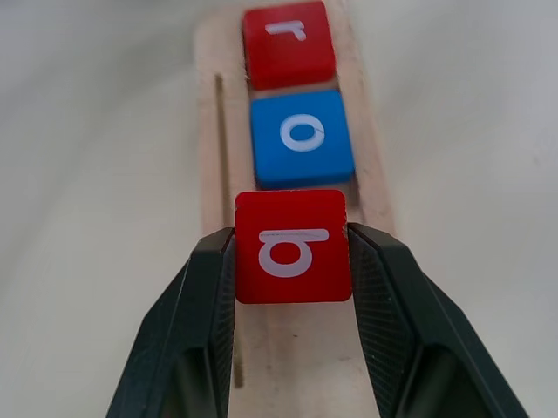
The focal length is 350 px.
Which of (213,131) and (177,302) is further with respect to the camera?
(213,131)

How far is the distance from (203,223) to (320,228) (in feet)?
0.143

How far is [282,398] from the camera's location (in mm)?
97

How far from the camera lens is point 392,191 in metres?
0.122

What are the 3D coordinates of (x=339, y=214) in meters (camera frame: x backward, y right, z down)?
(-0.096, 0.018, 0.002)

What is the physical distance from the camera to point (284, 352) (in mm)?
102

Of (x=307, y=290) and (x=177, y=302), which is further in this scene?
(x=307, y=290)

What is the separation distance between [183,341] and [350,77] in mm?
107

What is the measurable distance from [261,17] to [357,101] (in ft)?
0.154

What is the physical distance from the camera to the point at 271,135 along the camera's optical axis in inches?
4.51

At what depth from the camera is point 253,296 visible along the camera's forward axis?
3.63 inches

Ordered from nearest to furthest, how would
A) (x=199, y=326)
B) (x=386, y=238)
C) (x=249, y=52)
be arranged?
(x=199, y=326)
(x=386, y=238)
(x=249, y=52)

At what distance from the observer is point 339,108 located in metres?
0.115

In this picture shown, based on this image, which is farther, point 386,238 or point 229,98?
point 229,98

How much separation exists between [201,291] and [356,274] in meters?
0.044

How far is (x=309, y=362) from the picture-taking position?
3.92 inches

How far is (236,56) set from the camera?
12.9 cm

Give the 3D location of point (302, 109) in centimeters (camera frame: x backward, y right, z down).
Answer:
(-11.6, 1.0, -3.4)

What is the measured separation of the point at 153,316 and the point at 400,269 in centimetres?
4.9

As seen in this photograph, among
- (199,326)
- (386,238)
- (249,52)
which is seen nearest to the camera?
(199,326)

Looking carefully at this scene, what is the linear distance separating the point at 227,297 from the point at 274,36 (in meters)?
0.094

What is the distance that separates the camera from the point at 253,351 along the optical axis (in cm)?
10.3

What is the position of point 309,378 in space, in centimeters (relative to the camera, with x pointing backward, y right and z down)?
(-9.8, 1.0, 4.9)
